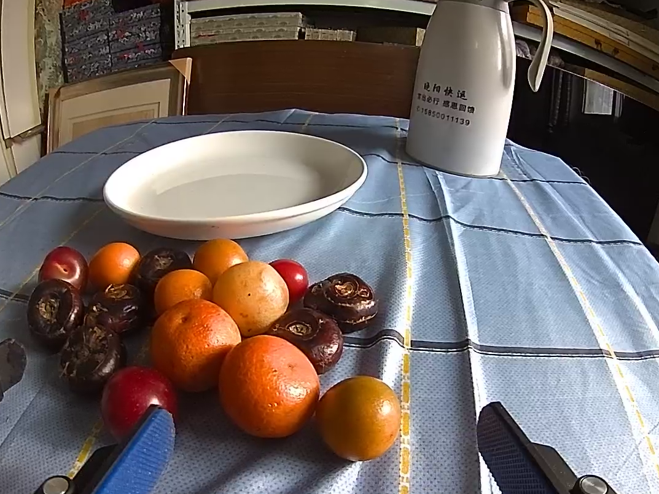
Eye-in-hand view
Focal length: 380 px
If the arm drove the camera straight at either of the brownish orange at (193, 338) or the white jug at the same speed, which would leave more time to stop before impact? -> The white jug
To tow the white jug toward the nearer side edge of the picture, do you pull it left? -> No
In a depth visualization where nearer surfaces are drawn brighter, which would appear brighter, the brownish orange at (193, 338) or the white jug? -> The brownish orange
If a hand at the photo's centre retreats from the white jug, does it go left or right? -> Left
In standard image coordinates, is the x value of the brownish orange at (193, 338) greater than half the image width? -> No
